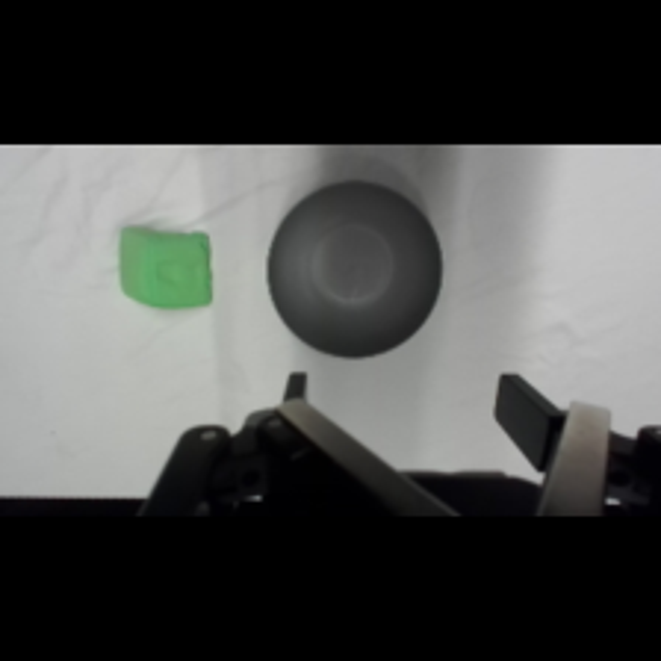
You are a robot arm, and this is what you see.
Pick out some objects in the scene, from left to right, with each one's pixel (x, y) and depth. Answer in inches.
1. green block: [157, 270], 14.8 in
2. dark gray bowl: [355, 270], 16.4 in

